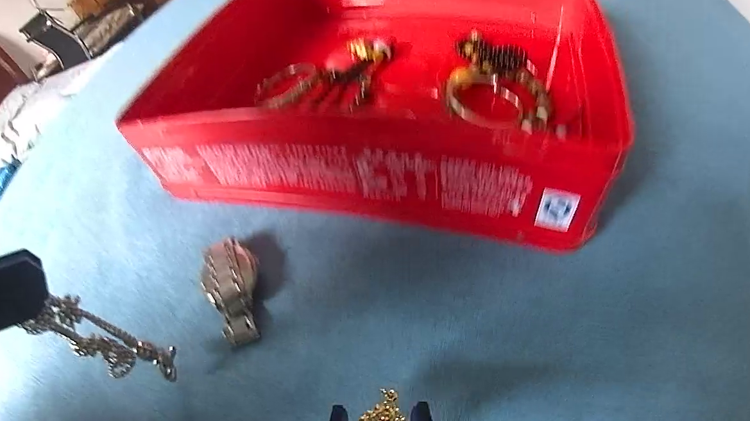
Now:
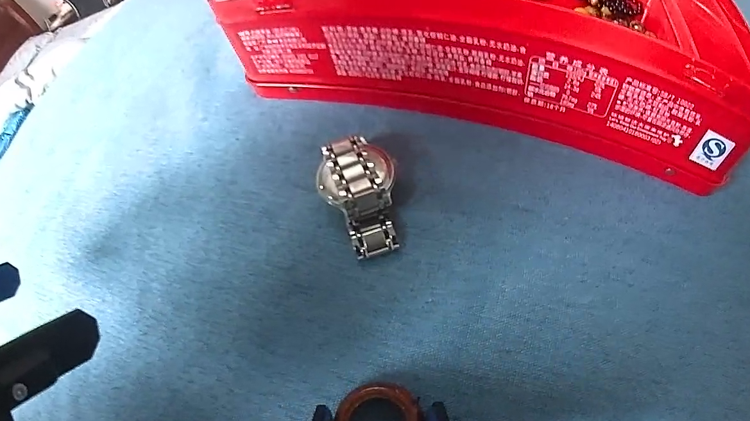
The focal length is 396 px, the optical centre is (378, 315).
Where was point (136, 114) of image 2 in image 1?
[85, 206]
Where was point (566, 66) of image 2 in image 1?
[386, 162]
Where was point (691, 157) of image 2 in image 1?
[537, 219]
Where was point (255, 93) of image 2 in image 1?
[169, 195]
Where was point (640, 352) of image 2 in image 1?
[464, 418]
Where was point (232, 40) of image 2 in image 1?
[141, 156]
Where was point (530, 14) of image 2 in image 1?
[340, 124]
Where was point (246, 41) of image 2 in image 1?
[150, 158]
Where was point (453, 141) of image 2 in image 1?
[312, 235]
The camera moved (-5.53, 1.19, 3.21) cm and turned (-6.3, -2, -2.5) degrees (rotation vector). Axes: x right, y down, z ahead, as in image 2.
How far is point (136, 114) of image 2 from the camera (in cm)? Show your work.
Match in image 1: (85, 206)
Lens distortion: too large to triangulate
Depth ≈ 19.7 cm
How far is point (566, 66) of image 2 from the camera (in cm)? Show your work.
Match in image 1: (386, 162)
Lens distortion: too large to triangulate
Depth ≈ 10.7 cm
